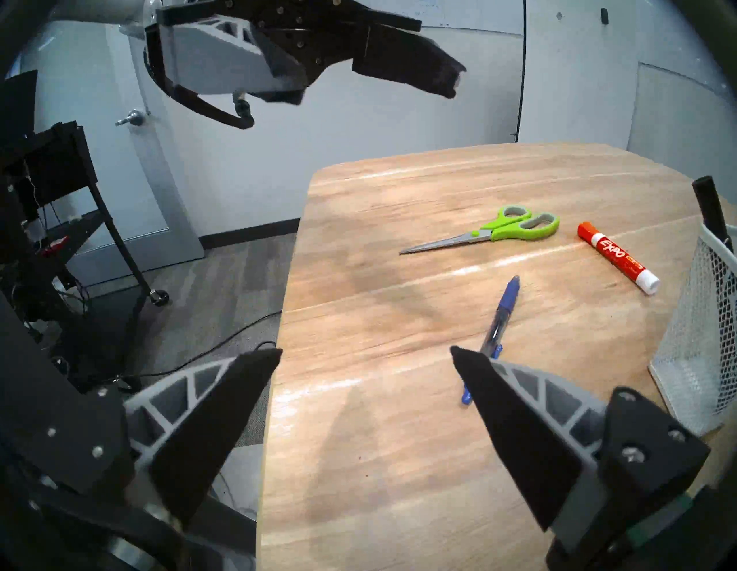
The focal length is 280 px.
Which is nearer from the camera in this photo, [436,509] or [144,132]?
[436,509]

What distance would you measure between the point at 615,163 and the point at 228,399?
2.824ft

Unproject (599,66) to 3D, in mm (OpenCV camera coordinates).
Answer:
(1668, -1491, 1496)

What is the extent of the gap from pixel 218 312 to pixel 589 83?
2820 mm

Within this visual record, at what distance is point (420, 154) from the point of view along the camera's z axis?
672mm

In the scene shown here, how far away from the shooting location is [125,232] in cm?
167.0

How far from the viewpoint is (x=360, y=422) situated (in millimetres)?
163

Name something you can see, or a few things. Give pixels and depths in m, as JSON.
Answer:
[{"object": "green-handled scissors", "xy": [514, 229], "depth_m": 0.309}]

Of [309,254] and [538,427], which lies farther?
[309,254]

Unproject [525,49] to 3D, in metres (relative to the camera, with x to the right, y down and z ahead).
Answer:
(0.983, -1.388, 1.421)

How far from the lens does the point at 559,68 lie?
4.905ft

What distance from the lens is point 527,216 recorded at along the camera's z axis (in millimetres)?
333

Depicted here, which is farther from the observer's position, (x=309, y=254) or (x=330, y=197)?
(x=330, y=197)

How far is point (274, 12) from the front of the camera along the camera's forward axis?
12.8 cm

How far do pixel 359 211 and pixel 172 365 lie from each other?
121.6 cm

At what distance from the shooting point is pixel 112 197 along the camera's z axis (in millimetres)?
1527

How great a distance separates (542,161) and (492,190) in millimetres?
253

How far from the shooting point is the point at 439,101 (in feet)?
5.71
